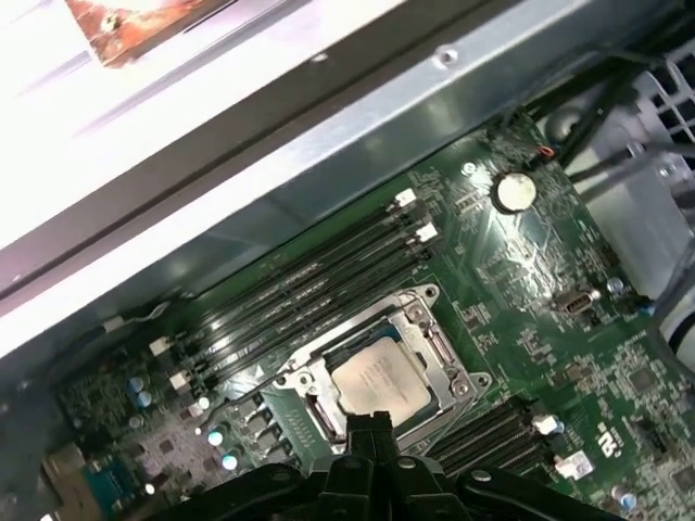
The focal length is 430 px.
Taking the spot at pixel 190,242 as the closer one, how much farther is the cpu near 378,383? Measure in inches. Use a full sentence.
With the spot at pixel 190,242 set to zero depth, the cpu near 378,383 sits at 5.4 inches.
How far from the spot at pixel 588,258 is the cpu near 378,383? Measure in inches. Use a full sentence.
The estimated distance from the spot at pixel 588,258 to the cpu near 378,383 is 5.2 inches.
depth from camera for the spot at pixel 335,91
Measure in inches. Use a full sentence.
The spot at pixel 335,91 sits 3.3 inches from the camera.
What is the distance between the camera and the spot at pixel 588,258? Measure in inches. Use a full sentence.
The spot at pixel 588,258 lies at roughly 9.1 inches from the camera.
